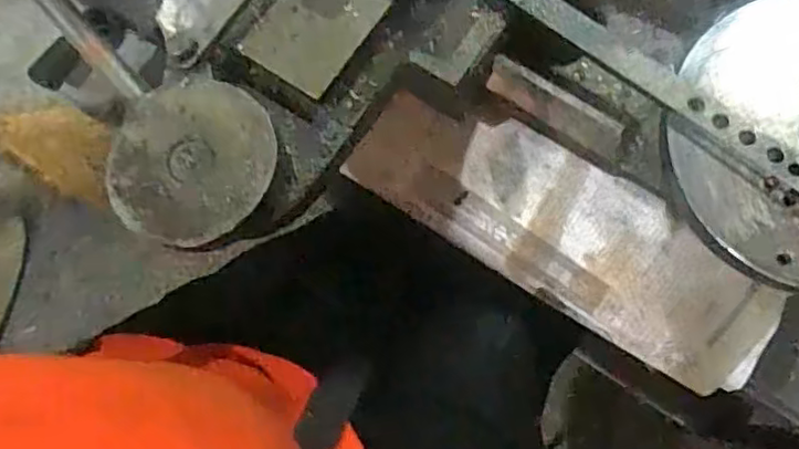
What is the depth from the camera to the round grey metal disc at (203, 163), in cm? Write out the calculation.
Edges: (193, 76), (192, 250)
Actual size parallel to the image plane ≈ 10.0 cm
Apparent size = sqrt((193 - 192)^2 + (250 - 76)^2) = 174 px
Focal length ≈ 700 px
Depth = focal length * actual size / apparent size = 700 * 10.0 / 174 = 40.2 cm
